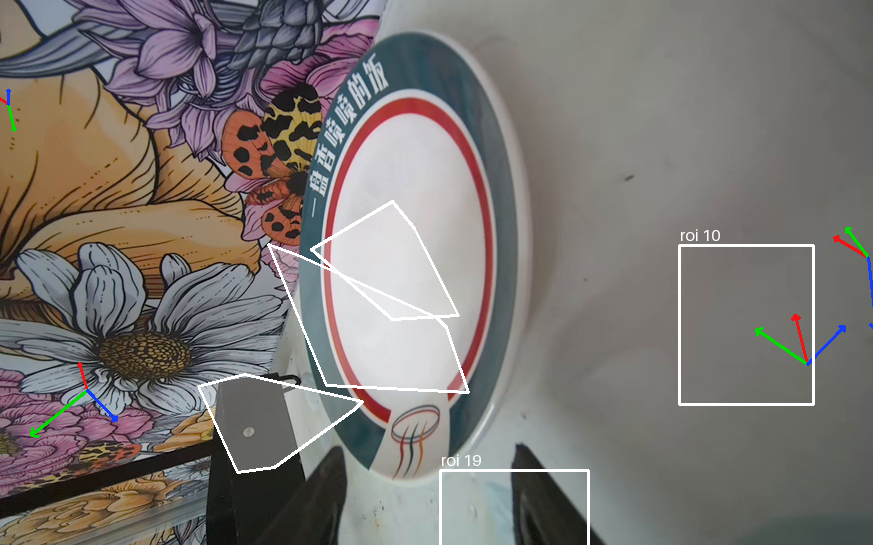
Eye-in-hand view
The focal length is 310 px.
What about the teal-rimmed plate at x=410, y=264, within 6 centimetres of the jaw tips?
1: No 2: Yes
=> 1
